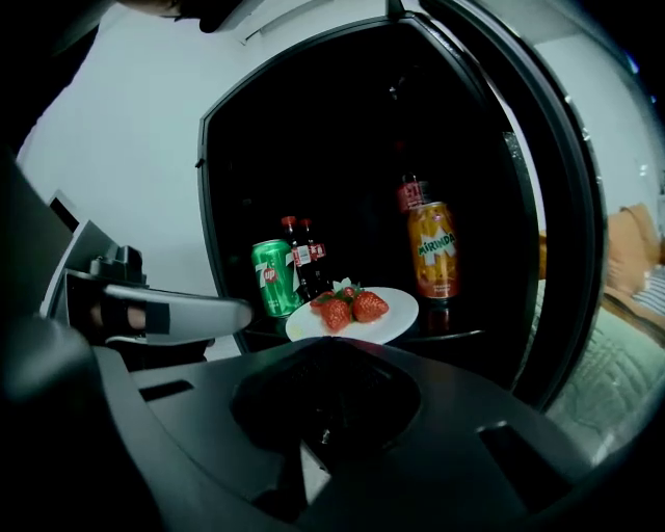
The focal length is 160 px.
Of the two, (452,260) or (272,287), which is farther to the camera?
(272,287)

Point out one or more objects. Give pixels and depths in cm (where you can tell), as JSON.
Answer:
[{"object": "plate", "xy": [353, 318]}, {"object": "orange Mirinda can", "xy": [435, 249], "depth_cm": 15.5}]

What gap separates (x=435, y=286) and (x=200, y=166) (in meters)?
0.37

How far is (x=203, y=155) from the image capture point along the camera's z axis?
17.2cm

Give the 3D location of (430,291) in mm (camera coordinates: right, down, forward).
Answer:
(115, 33, 168)

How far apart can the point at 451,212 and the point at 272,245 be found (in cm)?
23.0

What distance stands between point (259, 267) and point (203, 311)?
0.13 meters

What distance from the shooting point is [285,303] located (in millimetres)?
219

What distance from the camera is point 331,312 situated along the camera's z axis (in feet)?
0.47

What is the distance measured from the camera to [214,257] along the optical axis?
0.19 m

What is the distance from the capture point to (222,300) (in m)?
0.09

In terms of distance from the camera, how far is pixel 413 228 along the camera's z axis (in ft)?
0.57

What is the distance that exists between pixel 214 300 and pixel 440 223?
21.4cm

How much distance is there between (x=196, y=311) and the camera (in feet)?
0.26

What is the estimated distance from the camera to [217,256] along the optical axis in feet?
0.62

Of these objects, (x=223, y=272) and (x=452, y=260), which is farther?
(x=223, y=272)

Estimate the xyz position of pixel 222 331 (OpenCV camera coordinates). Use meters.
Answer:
(-0.079, 0.049, 0.093)
